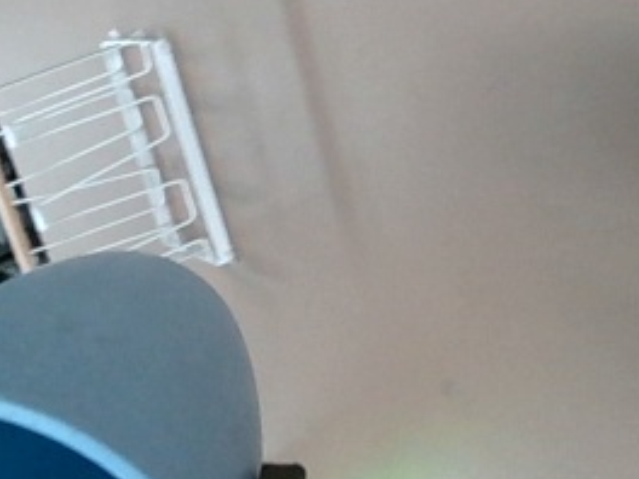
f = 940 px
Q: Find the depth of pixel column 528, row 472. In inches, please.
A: 26.0in, roughly.
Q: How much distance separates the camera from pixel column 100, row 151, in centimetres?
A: Looks like 109.6cm.
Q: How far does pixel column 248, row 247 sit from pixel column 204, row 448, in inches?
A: Around 30.5in.
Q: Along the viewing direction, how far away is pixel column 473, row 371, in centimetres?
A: Somewhere near 66.5cm.
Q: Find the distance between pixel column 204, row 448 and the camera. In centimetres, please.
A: 13.7cm or so.
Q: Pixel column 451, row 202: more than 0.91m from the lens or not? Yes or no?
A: no
